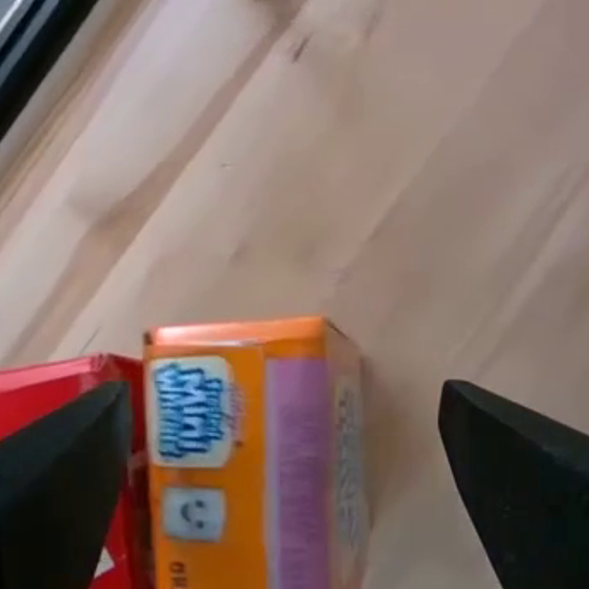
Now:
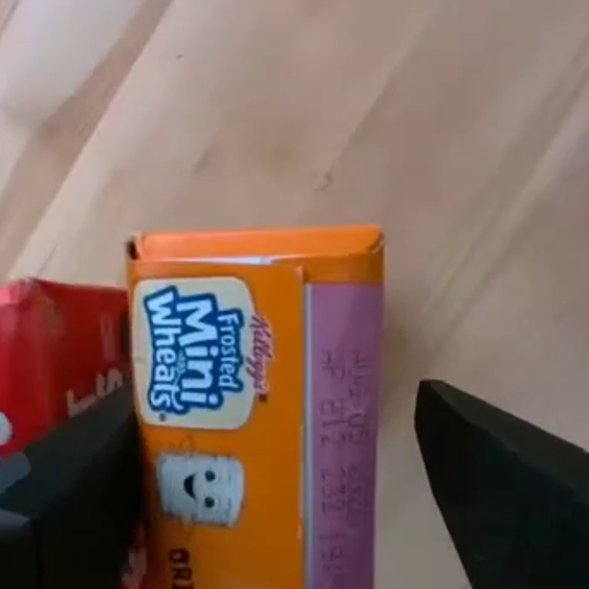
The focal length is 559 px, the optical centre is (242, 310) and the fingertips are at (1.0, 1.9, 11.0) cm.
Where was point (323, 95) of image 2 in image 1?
[346, 201]
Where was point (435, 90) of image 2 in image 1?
[442, 200]
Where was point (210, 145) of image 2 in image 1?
[245, 239]
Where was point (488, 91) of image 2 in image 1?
[489, 202]
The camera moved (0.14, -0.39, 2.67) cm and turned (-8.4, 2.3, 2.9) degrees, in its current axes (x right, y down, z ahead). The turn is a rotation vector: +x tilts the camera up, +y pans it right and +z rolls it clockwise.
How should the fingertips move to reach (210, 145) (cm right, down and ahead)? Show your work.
In image 1: (245, 239)
Lens distortion: small
With the camera's turn undone = (245, 239) rotated by (8.4, -2.3, -2.9) degrees = (216, 154)
Shift in y = 154 - 145 = 9 px, too small to triangulate
Estimated depth ≈ 20.6 cm
Right of the camera = (x - centre x) * depth / focal length = (210 - 242) * 20.6 / 559 = -1.2 cm
Down from the camera = (y - centre y) * depth / focal length = (145 - 310) * 20.6 / 559 = -6.1 cm
Offset = (right, down, depth) - fingertips = (-1.2, -6.1, 20.6) - (1.0, 1.9, 11.0) = (-2.2, -8.0, 9.6) cm
Between the fingers? no
